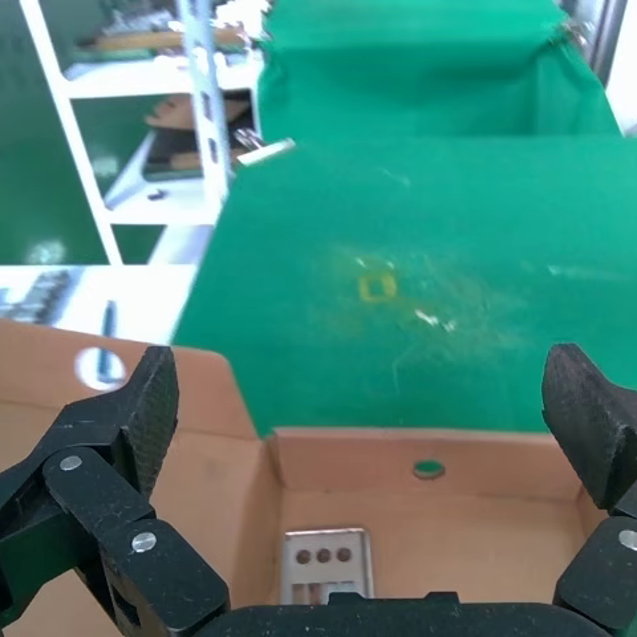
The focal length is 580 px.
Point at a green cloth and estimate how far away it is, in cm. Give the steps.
Location: (385, 67)
Endpoints: (265, 71), (584, 64)
Size in the image = sqrt((584 - 265)^2 + (71 - 64)^2) = 319 px
True size ≈ 58.5 cm
Depth = focal length * true size / size in the image = 580 * 58.5 / 319 = 106.4 cm
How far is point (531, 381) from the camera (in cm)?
39.6
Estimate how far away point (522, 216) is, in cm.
54.8
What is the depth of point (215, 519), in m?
0.269
